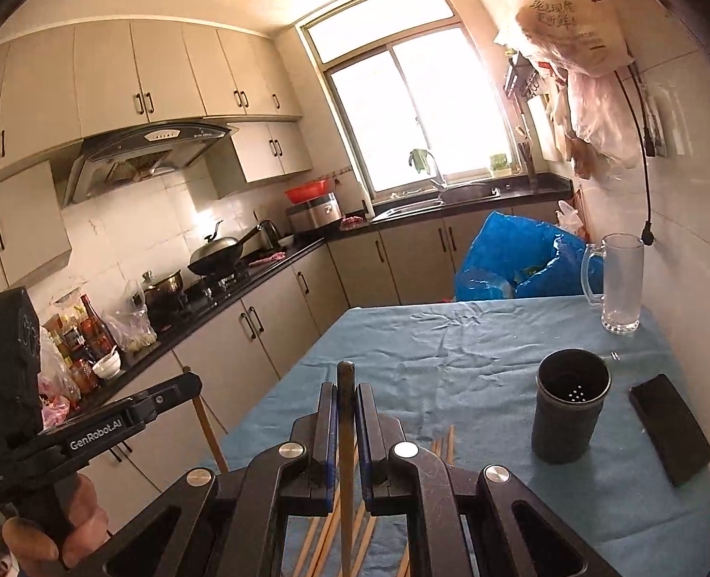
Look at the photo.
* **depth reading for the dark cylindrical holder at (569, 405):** 0.19 m
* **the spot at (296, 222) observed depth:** 1.82 m
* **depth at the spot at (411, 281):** 1.69 m
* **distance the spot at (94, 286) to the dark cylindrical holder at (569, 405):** 1.67 m
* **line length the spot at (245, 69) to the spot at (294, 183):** 1.05 m
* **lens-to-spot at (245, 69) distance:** 1.53 m
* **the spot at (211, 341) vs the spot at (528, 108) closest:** the spot at (211, 341)
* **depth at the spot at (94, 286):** 1.03 m
